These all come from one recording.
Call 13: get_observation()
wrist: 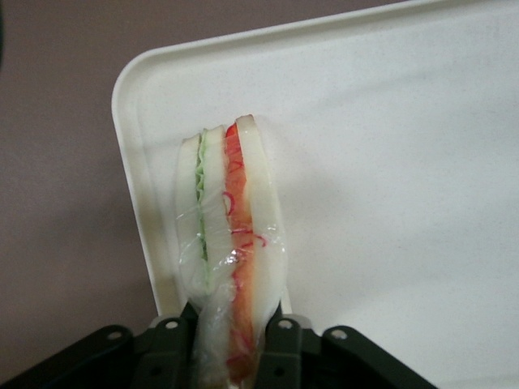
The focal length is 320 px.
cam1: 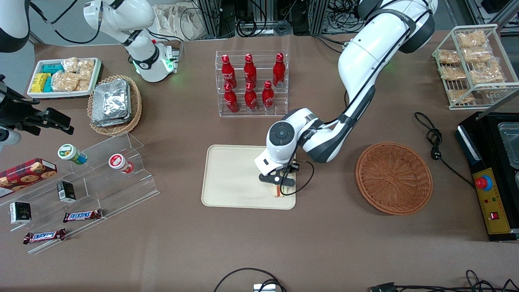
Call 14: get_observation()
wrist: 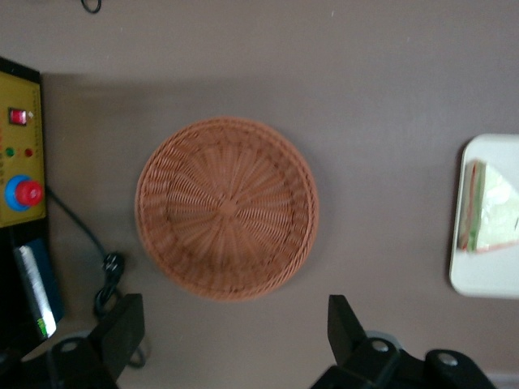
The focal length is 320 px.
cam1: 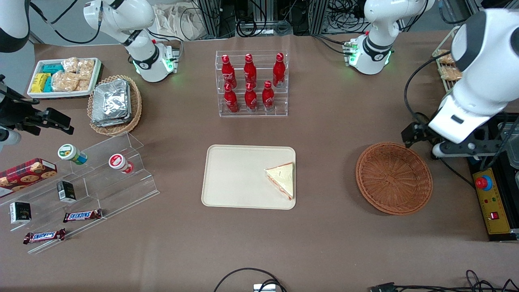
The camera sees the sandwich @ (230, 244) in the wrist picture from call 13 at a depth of 0.131 metres.
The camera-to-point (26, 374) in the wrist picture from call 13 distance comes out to 0.092 metres.
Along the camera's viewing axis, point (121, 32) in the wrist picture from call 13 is 0.191 metres out.
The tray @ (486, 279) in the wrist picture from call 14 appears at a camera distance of 0.531 metres.
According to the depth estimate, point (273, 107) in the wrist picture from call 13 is 0.193 metres from the camera.
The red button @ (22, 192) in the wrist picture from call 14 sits 0.494 metres from the camera.
